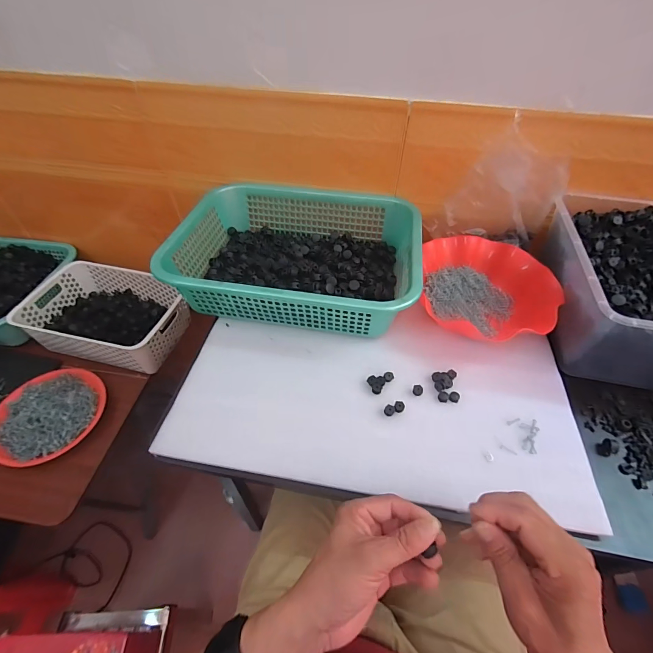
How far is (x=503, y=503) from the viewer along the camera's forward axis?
10.94 inches

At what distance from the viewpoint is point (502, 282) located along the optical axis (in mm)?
590

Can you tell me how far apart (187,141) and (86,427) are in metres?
0.562

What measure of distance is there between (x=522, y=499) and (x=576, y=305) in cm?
31.9

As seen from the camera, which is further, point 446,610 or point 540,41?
point 540,41

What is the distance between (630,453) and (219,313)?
0.587 m

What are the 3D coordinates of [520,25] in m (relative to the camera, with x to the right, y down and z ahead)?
(0.330, -0.512, 0.587)

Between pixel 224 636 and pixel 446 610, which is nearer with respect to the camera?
pixel 224 636

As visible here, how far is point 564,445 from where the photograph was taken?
0.417 m

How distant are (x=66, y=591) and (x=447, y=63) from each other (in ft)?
4.947

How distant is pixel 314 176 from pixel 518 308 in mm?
439

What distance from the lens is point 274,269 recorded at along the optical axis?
54.5cm

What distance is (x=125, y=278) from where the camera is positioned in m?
0.817

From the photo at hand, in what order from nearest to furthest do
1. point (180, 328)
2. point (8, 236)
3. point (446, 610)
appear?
point (446, 610), point (180, 328), point (8, 236)

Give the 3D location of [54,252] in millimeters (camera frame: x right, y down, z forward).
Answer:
(-701, -190, 881)

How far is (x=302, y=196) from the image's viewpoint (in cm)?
64.8

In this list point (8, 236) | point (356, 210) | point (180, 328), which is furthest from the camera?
point (8, 236)

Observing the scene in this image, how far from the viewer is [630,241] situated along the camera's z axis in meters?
0.528

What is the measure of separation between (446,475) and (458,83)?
27.95 inches

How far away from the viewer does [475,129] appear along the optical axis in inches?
19.85

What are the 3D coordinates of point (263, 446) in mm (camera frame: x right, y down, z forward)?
(-80, 152, 434)

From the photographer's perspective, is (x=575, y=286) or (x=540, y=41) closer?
(x=575, y=286)

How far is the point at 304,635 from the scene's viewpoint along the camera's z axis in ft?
0.834
